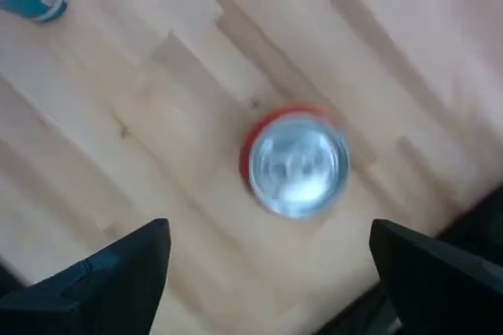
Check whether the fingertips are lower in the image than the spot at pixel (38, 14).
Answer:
Yes.
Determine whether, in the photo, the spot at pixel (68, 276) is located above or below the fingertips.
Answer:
Below.
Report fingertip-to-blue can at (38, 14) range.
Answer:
Roughly 271 millimetres.
